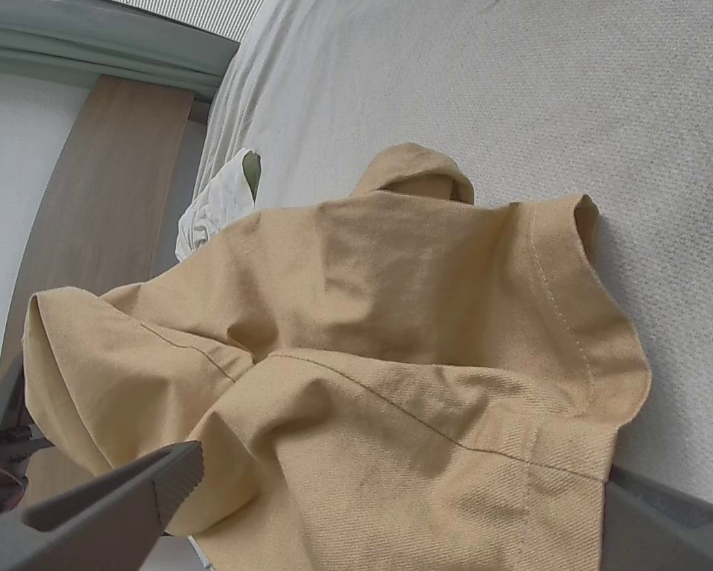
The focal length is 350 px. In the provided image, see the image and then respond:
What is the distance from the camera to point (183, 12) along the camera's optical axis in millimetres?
981

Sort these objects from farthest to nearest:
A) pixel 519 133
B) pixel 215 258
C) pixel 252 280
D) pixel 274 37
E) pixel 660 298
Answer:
pixel 274 37
pixel 215 258
pixel 252 280
pixel 519 133
pixel 660 298

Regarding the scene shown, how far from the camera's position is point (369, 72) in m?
0.248

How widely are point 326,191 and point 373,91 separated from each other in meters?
0.087

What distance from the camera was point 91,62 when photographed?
96.5 centimetres

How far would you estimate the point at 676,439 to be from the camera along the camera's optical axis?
2.94 inches

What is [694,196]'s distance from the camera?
0.077m

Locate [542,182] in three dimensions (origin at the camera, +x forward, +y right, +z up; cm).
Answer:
(12.4, 7.2, 3.9)

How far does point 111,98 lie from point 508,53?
4.732 feet

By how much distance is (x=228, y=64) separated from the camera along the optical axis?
1.131 meters

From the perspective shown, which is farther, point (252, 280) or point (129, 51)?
point (129, 51)

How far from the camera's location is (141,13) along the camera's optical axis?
36.35 inches

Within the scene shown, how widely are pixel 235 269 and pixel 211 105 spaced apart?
1.322m

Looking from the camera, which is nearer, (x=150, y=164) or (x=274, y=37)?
(x=274, y=37)

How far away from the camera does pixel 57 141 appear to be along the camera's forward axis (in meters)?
0.976

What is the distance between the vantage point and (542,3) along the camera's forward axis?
0.121m

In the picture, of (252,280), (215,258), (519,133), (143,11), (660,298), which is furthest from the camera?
(143,11)

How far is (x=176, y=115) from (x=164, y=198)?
37.5 cm

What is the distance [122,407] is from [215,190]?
0.445 meters

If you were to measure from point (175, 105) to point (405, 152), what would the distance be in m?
1.406

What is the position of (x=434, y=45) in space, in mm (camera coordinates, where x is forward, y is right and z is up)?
(185, 47, 144)

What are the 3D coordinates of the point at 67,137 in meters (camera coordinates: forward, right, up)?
(0.928, -0.963, 0.475)

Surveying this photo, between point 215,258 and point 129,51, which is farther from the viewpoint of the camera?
point 129,51
